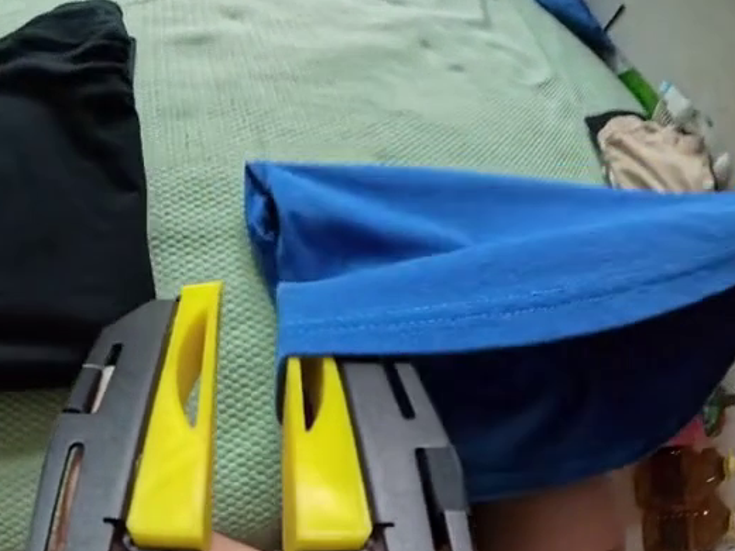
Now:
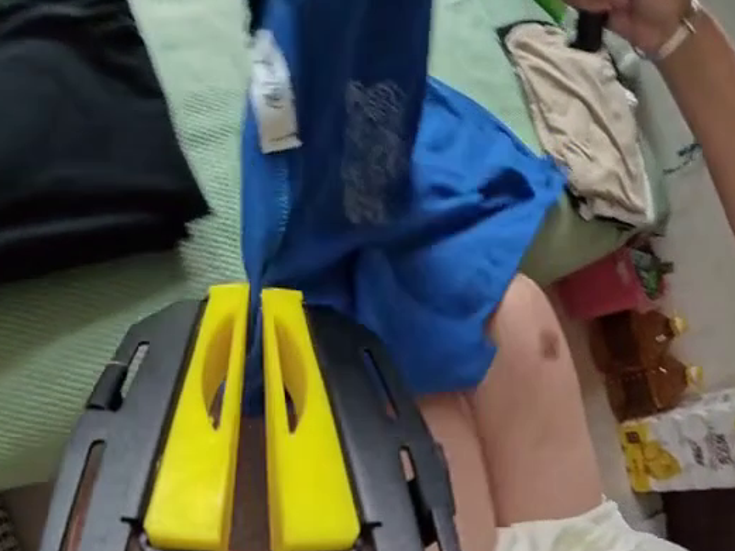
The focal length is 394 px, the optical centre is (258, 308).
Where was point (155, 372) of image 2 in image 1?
moved
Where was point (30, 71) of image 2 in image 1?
out of view
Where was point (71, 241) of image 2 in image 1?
out of view
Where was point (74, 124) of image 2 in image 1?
[15, 217]
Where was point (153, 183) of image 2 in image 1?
[91, 310]
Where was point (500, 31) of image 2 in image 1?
[591, 123]
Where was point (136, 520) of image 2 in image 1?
on the gripper
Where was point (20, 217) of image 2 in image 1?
out of view
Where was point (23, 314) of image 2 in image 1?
out of view
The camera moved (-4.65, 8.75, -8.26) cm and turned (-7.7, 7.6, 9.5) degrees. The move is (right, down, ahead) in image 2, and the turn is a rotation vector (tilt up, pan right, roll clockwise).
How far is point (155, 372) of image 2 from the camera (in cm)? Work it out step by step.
Match in image 1: it moved, so can't triangulate
Estimated depth: about 9.0 cm
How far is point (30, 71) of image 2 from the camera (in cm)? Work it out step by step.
Match in image 1: out of view, so can't triangulate
Estimated depth: about 26.6 cm
